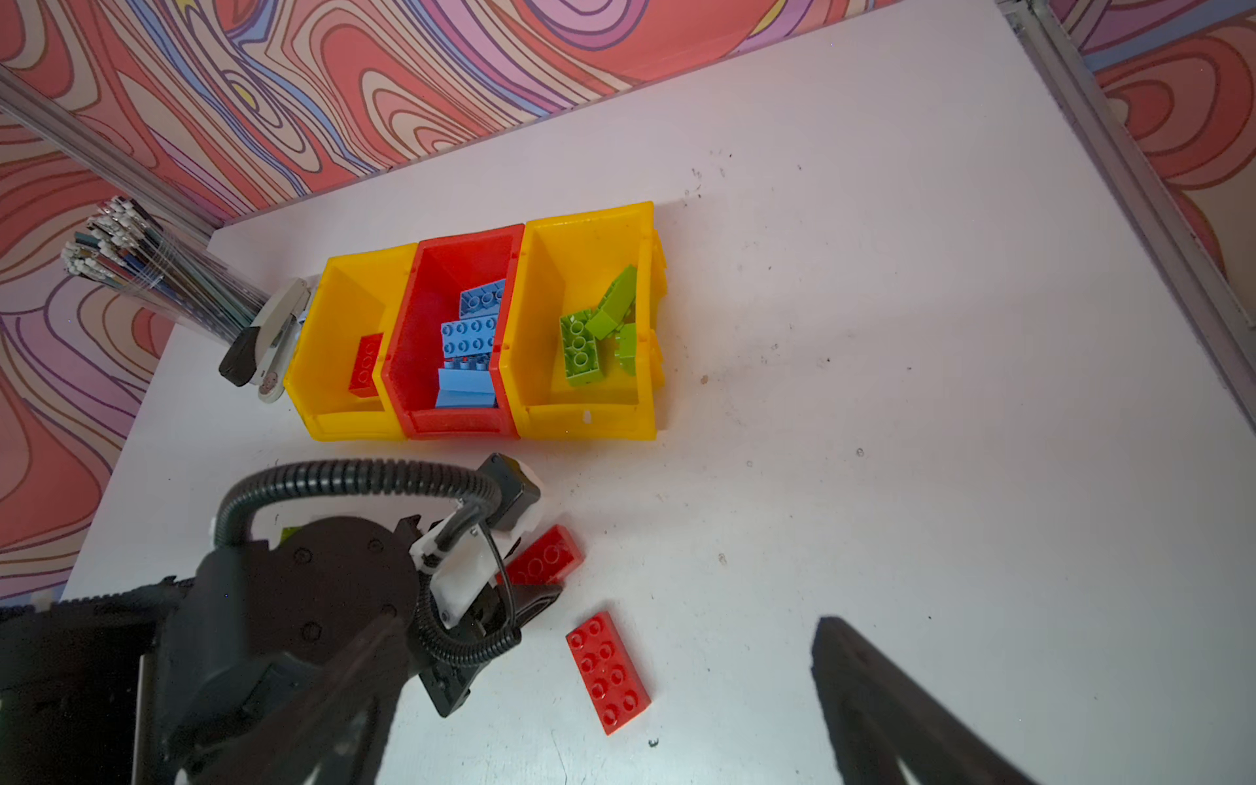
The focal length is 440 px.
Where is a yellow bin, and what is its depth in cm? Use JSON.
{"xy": [577, 249], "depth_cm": 41.3}
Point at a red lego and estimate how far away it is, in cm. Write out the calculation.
Position in the image: (617, 691)
Opposite edges: (584, 683), (630, 660)
Size in pixels = √((630 - 584)² + (683 - 660)²) = 51 px
True size ≈ 3.5 cm
Depth = focal length × true size / size in pixels = 440 × 3.5 / 51 = 30.2 cm
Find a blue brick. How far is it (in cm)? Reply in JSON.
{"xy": [468, 333], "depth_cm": 42.0}
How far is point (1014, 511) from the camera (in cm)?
28.4
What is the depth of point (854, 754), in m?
0.082
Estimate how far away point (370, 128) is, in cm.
63.9
